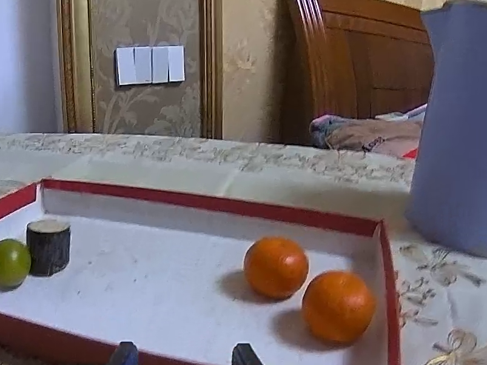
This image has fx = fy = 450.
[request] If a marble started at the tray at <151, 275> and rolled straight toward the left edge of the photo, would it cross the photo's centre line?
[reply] No.
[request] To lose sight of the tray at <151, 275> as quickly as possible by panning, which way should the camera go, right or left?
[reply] Right.
